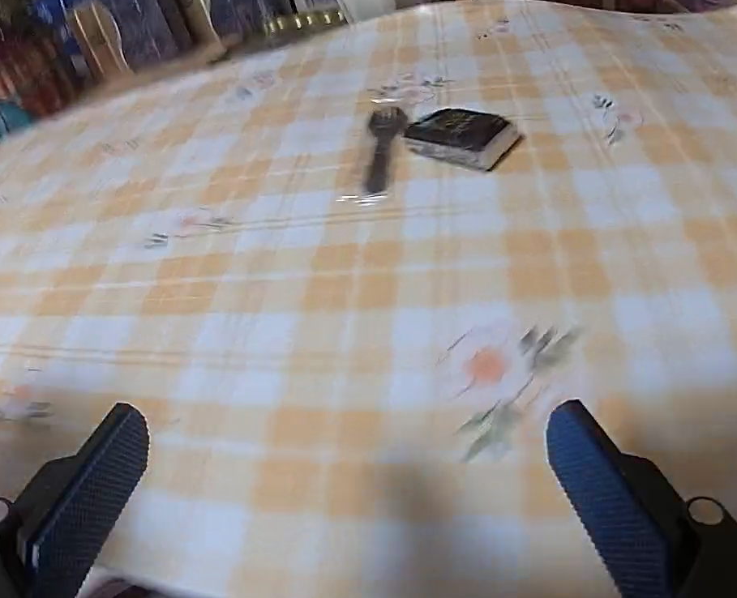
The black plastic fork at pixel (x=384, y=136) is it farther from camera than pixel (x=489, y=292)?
Yes
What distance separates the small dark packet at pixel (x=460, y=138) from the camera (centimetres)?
About 29.7cm
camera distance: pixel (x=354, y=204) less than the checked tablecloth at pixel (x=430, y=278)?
No
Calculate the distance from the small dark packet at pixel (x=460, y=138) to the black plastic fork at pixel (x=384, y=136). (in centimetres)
About 7.2cm
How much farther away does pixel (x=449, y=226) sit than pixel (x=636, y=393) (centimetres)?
About 9.1cm
